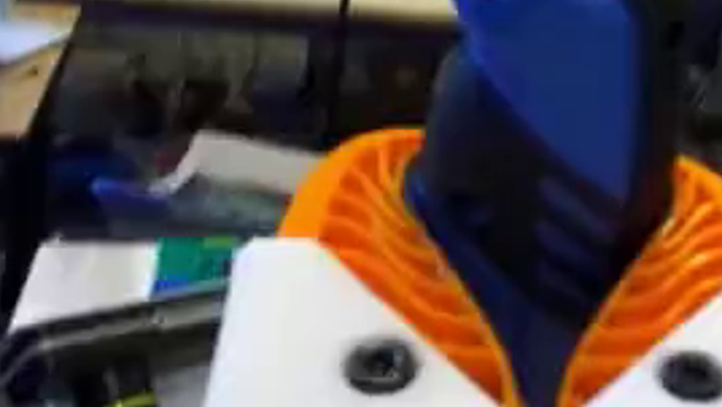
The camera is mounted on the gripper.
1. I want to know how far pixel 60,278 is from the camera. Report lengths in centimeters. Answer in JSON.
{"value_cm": 91.2}
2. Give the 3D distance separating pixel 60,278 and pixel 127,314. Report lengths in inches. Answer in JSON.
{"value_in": 25.8}
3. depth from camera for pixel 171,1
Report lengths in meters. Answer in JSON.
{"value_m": 2.114}
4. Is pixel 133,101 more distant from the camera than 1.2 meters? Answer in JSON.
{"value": true}
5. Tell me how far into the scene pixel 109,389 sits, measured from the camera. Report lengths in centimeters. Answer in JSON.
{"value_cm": 27.9}
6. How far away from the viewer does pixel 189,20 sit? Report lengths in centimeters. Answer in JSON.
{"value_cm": 213.5}
